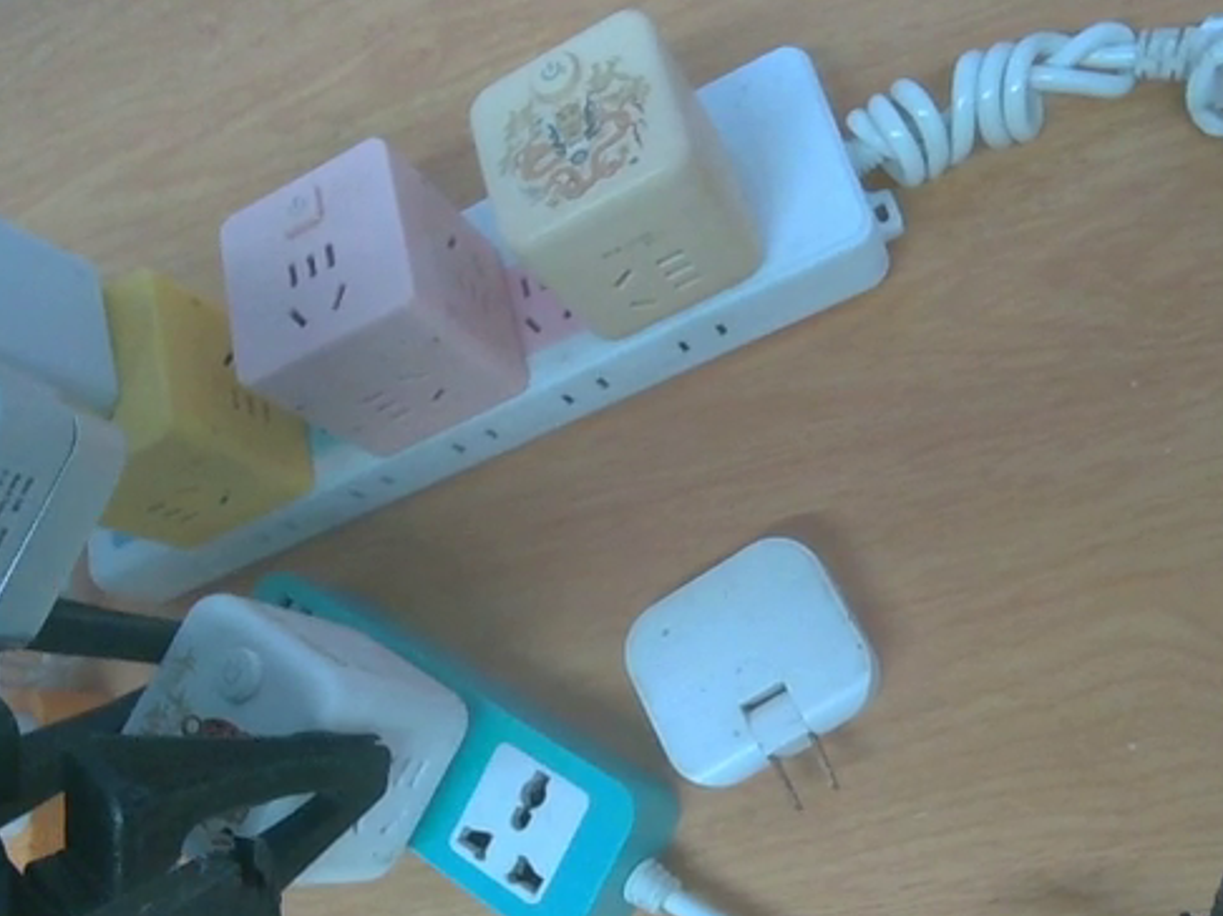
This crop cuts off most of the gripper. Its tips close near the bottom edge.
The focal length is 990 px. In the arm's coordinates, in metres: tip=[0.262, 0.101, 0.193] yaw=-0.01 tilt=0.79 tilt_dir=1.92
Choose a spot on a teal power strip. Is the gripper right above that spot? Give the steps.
Teal power strip: pixel (539, 821)
Spot straight below the gripper: (972, 871)
Offset right in the image ≈ -0.112 m
Offset up in the image ≈ 0.013 m
Image right, in the arm's axes = (cos(yaw), sin(yaw)) = (cos(-0.01), sin(-0.01)) = (1.000, -0.010)
Image up, in the arm's axes = (-sin(yaw), cos(yaw)) = (0.010, 1.000)
Move = offset right · image right + offset up · image up = -0.112 · (1.000, -0.010) + 0.013 · (0.010, 1.000) = (-0.112, 0.014) m
New position = tip + move = (0.262, 0.101) + (-0.112, 0.014) = (0.150, 0.115) m
Distance to move = √((-0.112)² + 0.014²) = 0.113 m
Lined up (within 0.02 m)? 0.113 ≥ 0.02, so no
